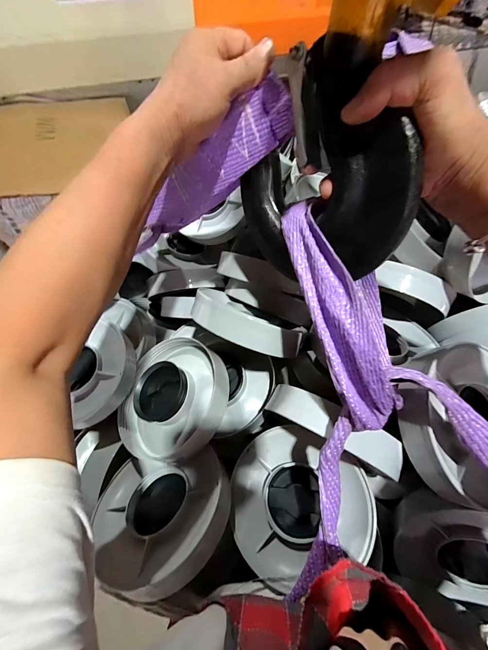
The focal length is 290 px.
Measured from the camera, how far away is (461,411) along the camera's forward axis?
8.81 inches

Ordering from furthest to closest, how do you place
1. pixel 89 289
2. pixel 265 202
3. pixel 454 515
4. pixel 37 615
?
pixel 454 515
pixel 265 202
pixel 89 289
pixel 37 615

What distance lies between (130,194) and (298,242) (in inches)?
5.46

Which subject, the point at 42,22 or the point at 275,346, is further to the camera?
the point at 42,22

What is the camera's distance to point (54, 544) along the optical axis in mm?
134

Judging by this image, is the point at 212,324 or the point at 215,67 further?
the point at 212,324

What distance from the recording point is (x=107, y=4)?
118.4 centimetres

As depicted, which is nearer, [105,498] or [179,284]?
[105,498]

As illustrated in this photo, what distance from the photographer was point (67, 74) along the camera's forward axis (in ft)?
4.317

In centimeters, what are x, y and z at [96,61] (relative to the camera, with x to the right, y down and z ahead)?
(-68.2, -121.7, 132.6)

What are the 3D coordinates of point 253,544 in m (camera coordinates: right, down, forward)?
(0.010, 0.236, 0.307)

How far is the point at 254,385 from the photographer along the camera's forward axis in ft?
1.315

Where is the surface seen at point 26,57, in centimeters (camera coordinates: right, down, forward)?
(-94.1, -115.7, 123.7)

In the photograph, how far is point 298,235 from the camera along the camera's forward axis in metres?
0.247

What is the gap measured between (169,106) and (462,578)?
548 millimetres

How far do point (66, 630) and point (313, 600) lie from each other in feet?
0.521

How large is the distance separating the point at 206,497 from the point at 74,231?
0.921 feet

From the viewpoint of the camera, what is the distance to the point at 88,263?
201mm

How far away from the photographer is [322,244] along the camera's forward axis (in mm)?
233

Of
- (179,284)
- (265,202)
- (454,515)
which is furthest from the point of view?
(179,284)

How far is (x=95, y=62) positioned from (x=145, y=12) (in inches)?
12.28

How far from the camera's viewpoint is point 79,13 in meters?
1.193

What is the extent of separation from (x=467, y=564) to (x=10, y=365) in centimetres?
47.7
